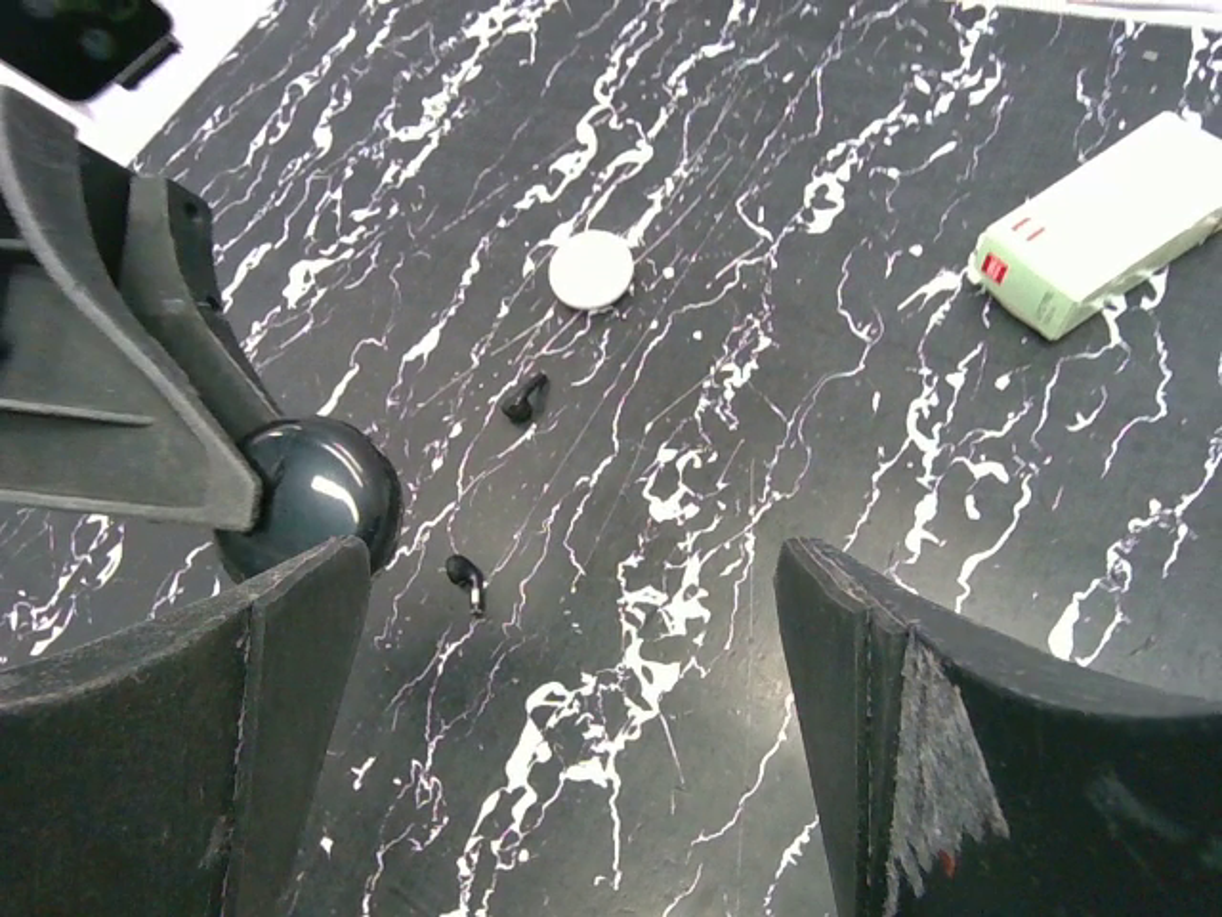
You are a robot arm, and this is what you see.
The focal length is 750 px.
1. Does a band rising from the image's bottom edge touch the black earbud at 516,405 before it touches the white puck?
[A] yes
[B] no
[A] yes
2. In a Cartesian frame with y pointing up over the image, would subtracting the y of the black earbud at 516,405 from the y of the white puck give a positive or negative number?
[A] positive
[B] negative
[A] positive
